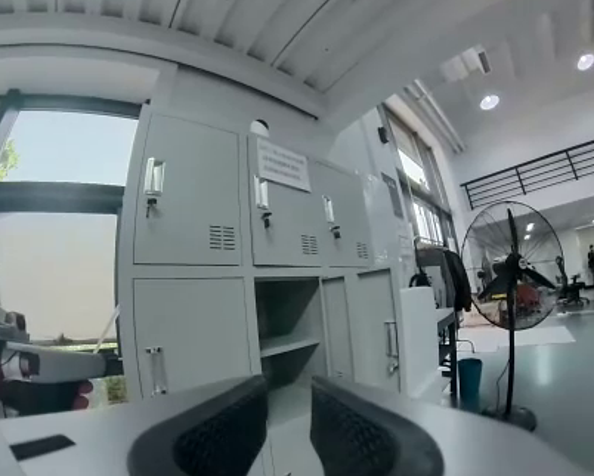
the point at column 479, row 129 depth (from camera): 14ft
viewer distance to the point at column 421, row 85: 12ft
depth separation the point at column 223, row 213 to the point at column 86, row 206: 1ft
